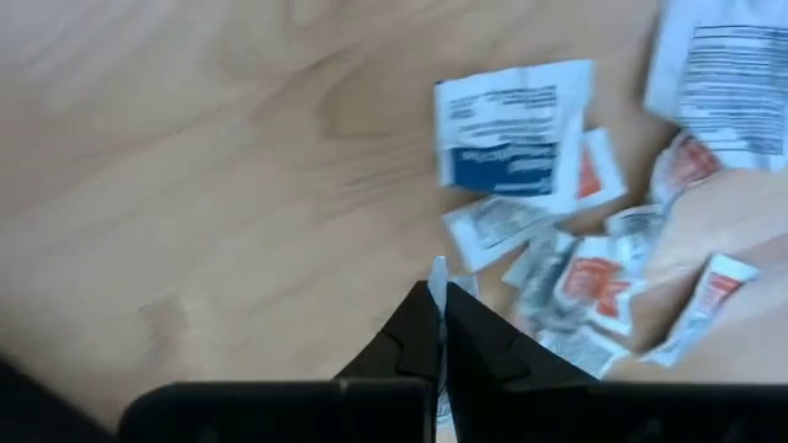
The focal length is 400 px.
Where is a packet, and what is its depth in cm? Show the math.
Pixel: (727, 275)
Edges: (647, 361), (738, 261)
Size in pixels = √((738 − 647)² + (361 − 261)²) = 135 px
Physical size ≈ 6.0 cm
Depth = focal length × physical size / size in pixels = 400 × 6.0 / 135 = 17.8 cm
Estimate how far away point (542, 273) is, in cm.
15.4
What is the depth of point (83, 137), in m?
0.113
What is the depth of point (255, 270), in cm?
14.1
